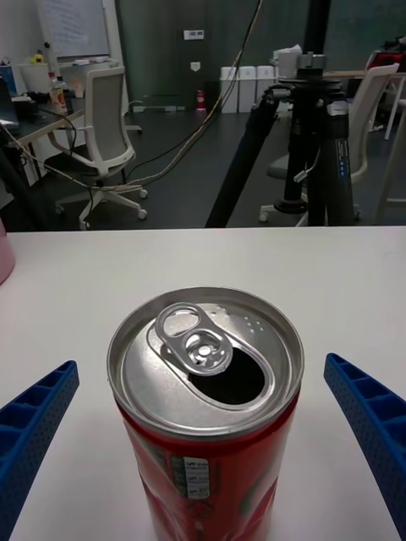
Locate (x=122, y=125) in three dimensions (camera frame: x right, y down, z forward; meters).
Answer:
(-0.547, -1.037, 2.318)

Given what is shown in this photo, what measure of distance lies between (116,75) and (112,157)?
49.4 centimetres

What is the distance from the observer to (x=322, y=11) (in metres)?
0.468

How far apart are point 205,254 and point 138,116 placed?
643.8 centimetres

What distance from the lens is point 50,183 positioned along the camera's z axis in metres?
3.041

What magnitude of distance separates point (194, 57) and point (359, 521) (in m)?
7.004

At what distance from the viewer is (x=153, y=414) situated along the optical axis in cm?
7.6

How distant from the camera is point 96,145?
6.695 feet

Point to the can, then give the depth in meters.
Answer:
(207,407), 0.077 meters

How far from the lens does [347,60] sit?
553.2 centimetres

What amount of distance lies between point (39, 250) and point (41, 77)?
249.8cm

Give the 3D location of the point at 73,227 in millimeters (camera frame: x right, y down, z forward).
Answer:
(-876, -312, 2285)

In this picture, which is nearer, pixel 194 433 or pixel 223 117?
pixel 194 433

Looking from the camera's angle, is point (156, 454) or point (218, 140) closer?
point (156, 454)

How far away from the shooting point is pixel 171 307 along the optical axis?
10.5 centimetres

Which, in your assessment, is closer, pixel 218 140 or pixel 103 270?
pixel 103 270

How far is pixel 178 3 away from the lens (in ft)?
18.086

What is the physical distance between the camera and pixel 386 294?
0.873 ft
